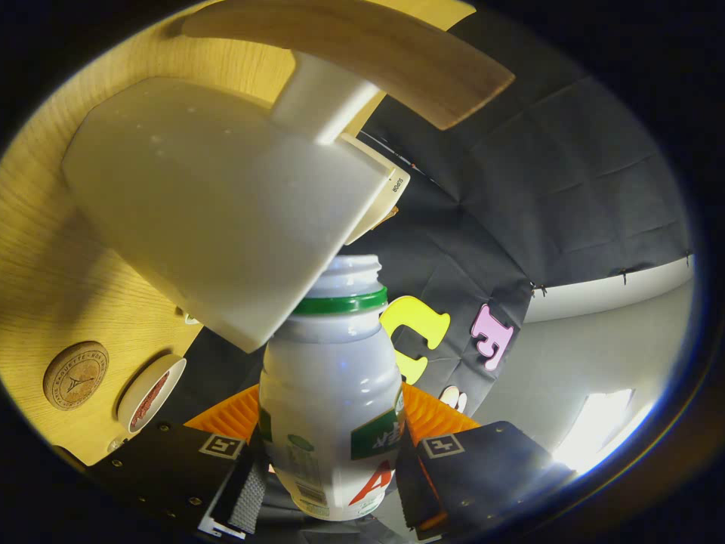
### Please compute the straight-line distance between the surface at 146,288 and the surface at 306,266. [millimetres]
~193 millimetres

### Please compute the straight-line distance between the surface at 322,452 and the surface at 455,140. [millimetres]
~938 millimetres

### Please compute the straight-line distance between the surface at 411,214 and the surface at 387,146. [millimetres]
~328 millimetres

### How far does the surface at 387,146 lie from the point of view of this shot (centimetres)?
~83.8 centimetres

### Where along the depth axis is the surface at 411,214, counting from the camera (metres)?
~0.855 metres

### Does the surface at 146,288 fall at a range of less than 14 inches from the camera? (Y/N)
Y

